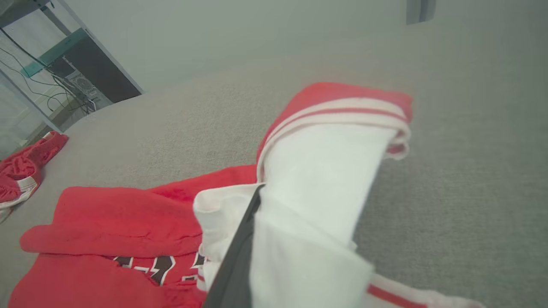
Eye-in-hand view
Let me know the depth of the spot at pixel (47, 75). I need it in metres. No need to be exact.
0.99
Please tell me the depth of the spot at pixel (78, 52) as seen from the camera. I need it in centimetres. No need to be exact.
102
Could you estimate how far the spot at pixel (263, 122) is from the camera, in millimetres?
245
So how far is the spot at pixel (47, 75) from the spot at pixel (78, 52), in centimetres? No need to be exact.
18
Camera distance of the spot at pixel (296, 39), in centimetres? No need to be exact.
61
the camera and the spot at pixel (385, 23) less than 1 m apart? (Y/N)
Y.
